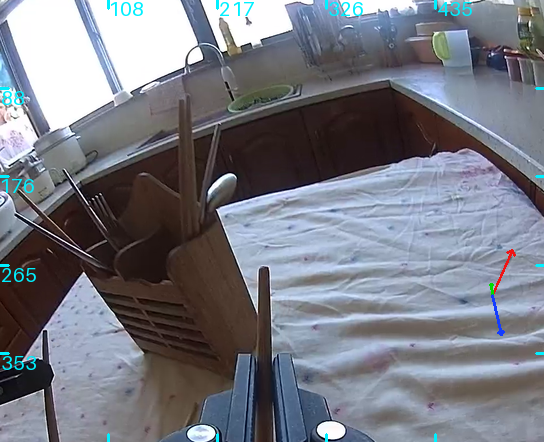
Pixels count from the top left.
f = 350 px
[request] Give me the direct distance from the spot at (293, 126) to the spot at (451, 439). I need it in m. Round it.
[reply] 1.26 m.
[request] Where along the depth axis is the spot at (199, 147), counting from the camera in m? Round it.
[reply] 1.40 m.
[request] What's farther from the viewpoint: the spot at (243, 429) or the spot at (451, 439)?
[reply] The spot at (451, 439).
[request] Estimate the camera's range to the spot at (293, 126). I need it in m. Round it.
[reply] 1.34 m.
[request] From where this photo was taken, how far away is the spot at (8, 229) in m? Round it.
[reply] 1.15 m.
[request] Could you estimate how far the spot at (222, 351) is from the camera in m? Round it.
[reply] 0.29 m.
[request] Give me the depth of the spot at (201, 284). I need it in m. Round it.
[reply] 0.27 m.
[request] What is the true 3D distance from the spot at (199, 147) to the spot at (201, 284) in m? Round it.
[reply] 1.21 m.
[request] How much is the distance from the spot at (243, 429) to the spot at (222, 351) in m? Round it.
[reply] 0.23 m.
